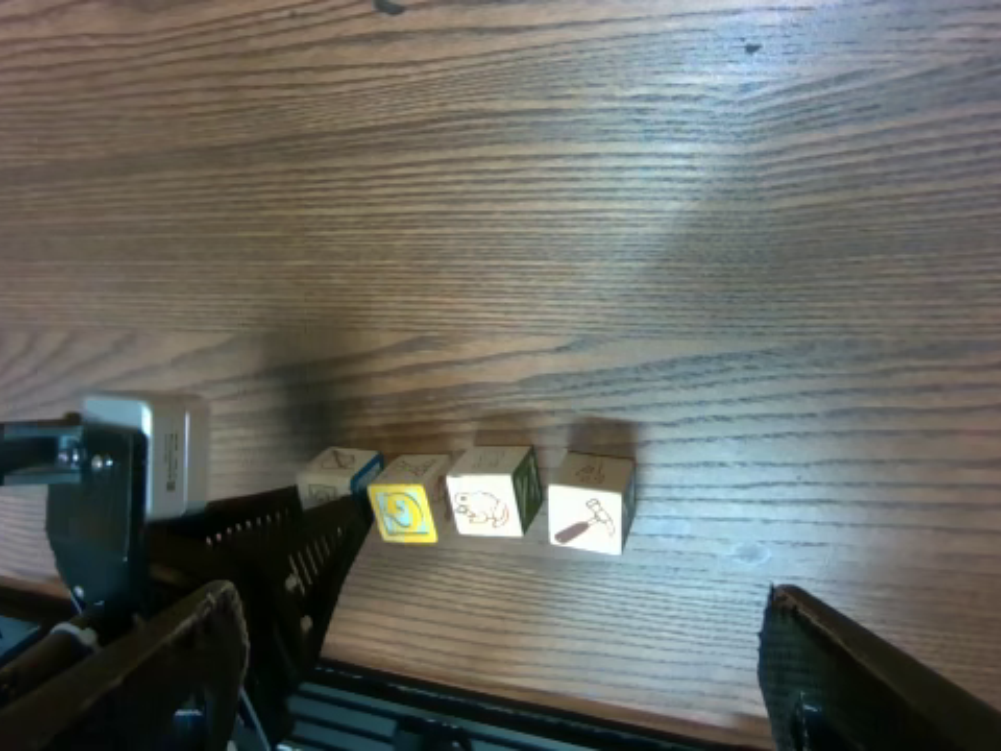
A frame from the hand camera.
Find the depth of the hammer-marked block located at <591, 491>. 26.7 centimetres
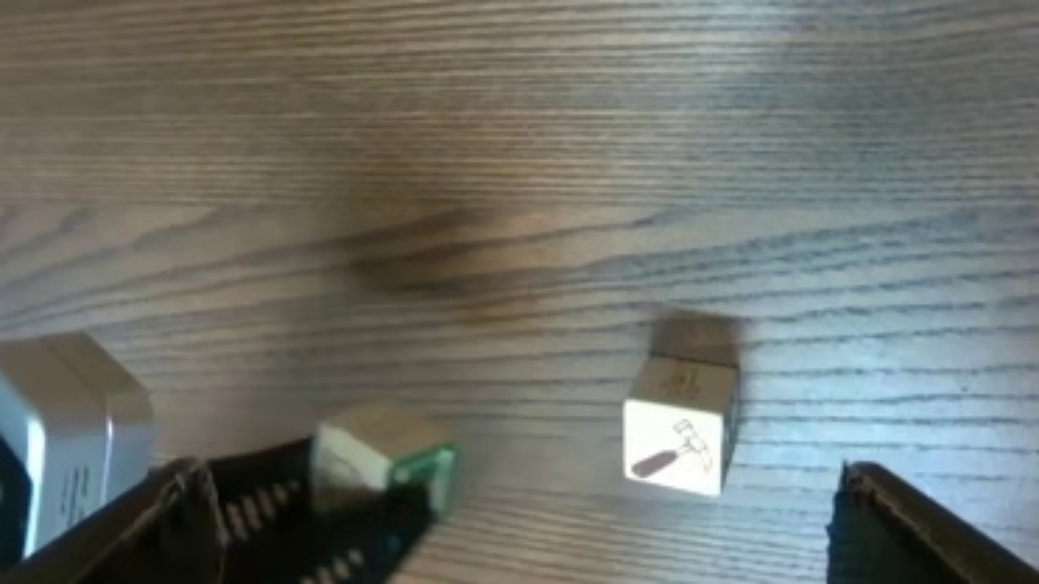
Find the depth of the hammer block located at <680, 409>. 27.1 centimetres
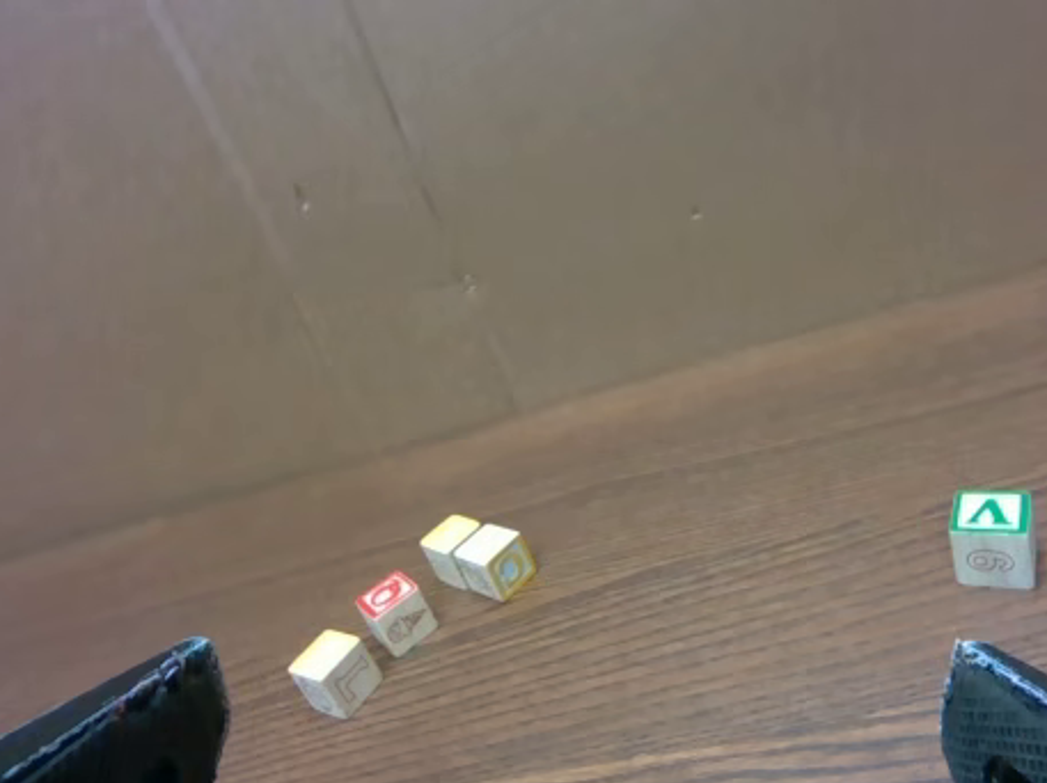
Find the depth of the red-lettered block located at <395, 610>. 40.5 centimetres
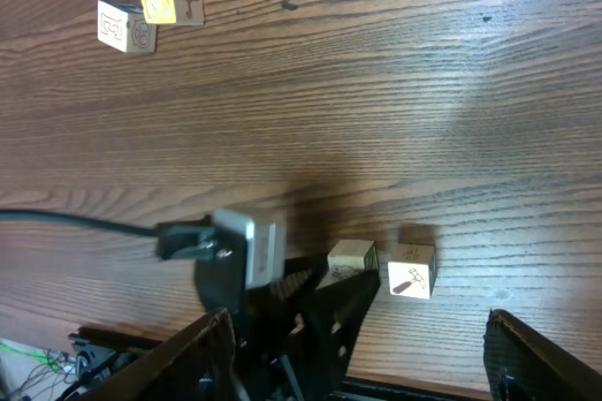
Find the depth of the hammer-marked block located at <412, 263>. 26.8 centimetres
